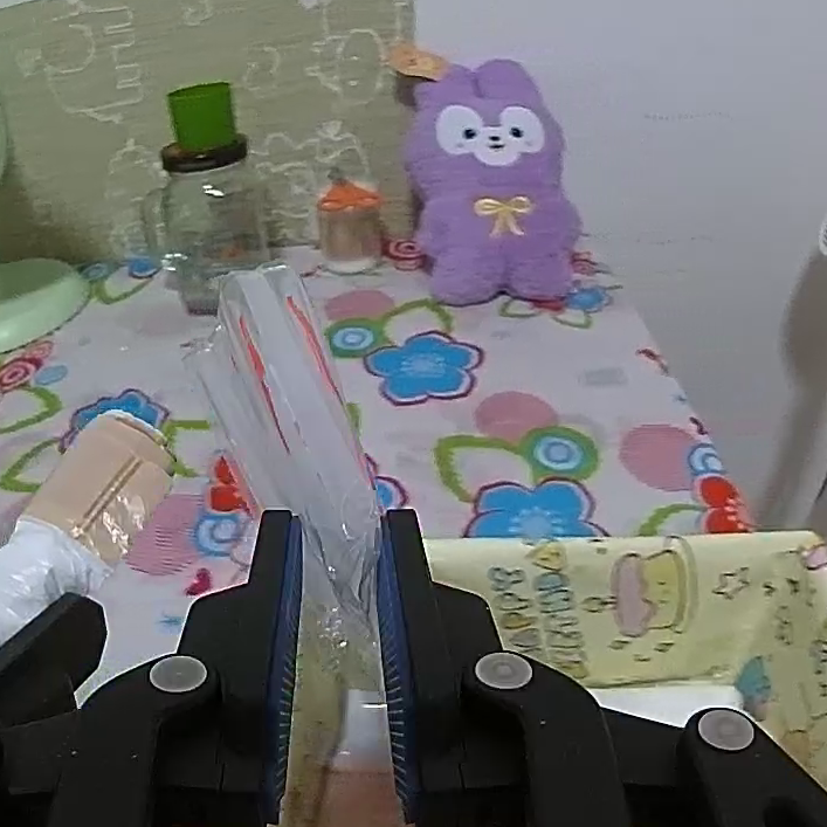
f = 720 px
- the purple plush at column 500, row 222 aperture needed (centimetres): 12.0
